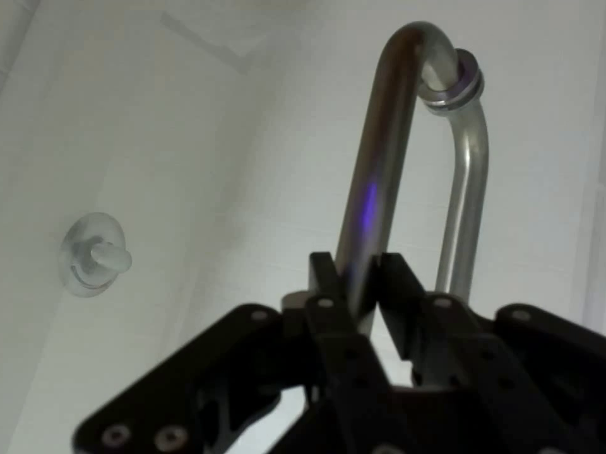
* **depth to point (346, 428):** 75 millimetres
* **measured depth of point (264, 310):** 121 millimetres
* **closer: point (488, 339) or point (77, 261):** point (488, 339)
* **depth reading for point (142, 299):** 984 millimetres
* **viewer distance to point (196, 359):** 101 millimetres
